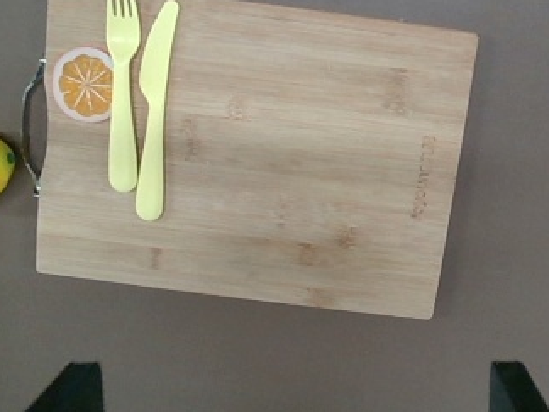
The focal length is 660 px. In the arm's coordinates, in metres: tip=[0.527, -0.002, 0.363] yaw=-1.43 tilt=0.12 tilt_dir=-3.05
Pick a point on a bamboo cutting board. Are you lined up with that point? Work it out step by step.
Bamboo cutting board: at (312, 124)
Where the gripper would land: (328, 113)
Offset right in the picture ~ -0.012 m
Offset up in the picture ~ -0.009 m
Picture right, in the arm's axes = (cos(yaw), sin(yaw)) = (cos(-1.43), sin(-1.43)) = (0.140, -0.990)
Picture up, in the arm's axes = (-sin(yaw), cos(yaw)) = (0.990, 0.140)
Move = offset right * picture right + offset up * picture up = -0.012 * (0.140, -0.990) + (-0.009) * (0.990, 0.140) = (-0.011, 0.011) m
Goal = tip + move = (0.527, -0.002) + (-0.011, 0.011) = (0.516, 0.009) m
Length of the move = sqrt((-0.011)**2 + 0.011**2) = 0.016 m
Lined up (within 0.02 m)? 0.016 < 0.02, so yes
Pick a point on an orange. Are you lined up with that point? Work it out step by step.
Orange: at (83, 70)
Where the gripper would land: (328, 113)
Offset right in the picture ~ -0.187 m
Offset up in the picture ~ 0.037 m
Picture right, in the arm's axes = (cos(yaw), sin(yaw)) = (cos(-1.43), sin(-1.43)) = (0.140, -0.990)
Picture up, in the arm's axes = (-sin(yaw), cos(yaw)) = (0.990, 0.140)
Move = offset right * picture right + offset up * picture up = -0.187 * (0.140, -0.990) + 0.037 * (0.990, 0.140) = (0.010, 0.190) m
Goal = tip + move = (0.527, -0.002) + (0.010, 0.190) = (0.537, 0.188) m
Length of the move = sqrt(0.010**2 + 0.190**2) = 0.190 m
Lined up (within 0.02 m)? 0.190 >= 0.02, so no
